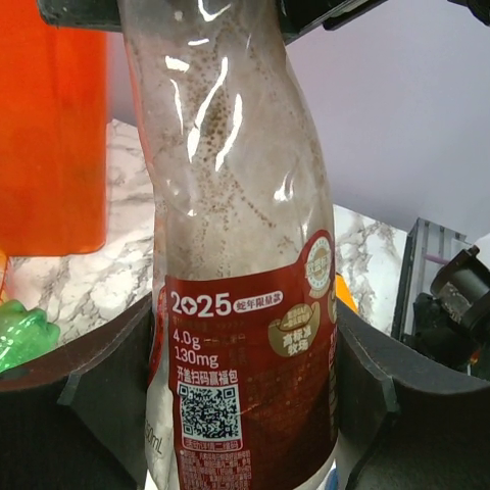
- Should the operator aim the camera further right or left to push the orange bin @ (19, 114) out of the frame sooner?
- right
- After a vertical flip (top swapped with bottom), which half of the image would the part of the orange bin @ (19, 114) be in, left or right?
- left
